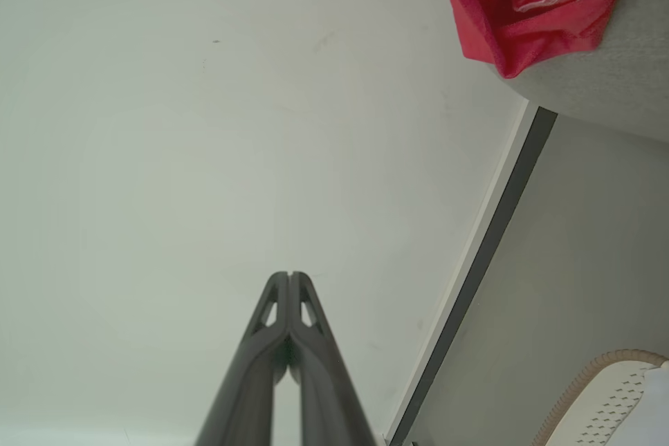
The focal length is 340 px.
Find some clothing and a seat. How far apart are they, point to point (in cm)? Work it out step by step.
Clothing: at (526, 19), depth ≈ 20.2 cm
Seat: at (654, 68), depth ≈ 16.7 cm
Difference in the image plane ≈ 6.7 cm
Depth difference = 20.2 - 16.7 = 3.5 cm
Distance = √(difference in the image plane² + depth difference²) = √(6.7² + 3.5²) = 7.6 cm
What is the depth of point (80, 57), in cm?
50.1
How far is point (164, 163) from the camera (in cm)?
59.4
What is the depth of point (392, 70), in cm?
53.6
